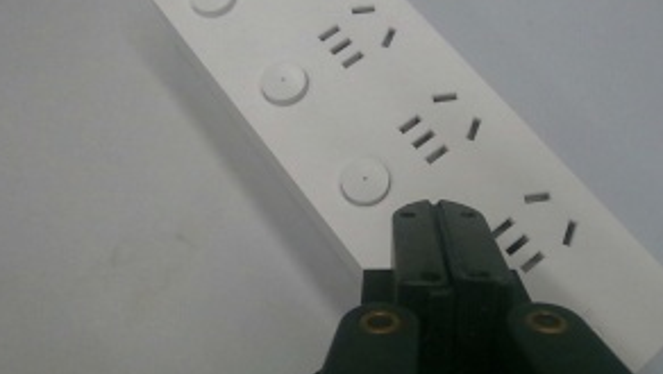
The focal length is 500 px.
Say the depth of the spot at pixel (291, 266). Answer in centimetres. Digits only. 17
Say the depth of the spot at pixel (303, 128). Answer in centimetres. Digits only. 15
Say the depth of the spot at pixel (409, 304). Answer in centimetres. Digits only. 7
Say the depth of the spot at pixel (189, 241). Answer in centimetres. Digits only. 18
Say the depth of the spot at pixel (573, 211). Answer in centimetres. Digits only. 14
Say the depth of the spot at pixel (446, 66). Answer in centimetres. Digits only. 16
